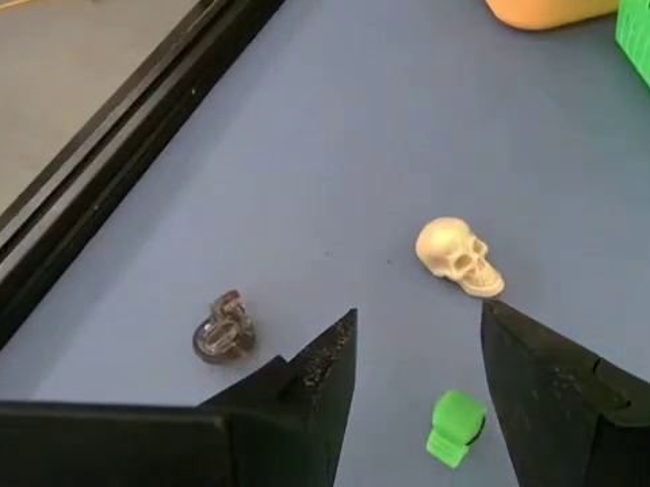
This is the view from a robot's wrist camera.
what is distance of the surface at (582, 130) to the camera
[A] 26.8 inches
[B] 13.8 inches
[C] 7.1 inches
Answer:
[C]
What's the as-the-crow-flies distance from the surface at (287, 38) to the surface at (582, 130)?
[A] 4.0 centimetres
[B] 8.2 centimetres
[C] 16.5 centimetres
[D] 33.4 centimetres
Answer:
[C]
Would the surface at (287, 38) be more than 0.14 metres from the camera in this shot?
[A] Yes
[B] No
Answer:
[A]
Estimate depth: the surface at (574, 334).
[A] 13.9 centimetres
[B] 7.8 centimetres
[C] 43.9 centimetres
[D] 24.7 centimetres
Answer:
[A]
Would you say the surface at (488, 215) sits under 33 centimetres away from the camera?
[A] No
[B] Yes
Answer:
[B]
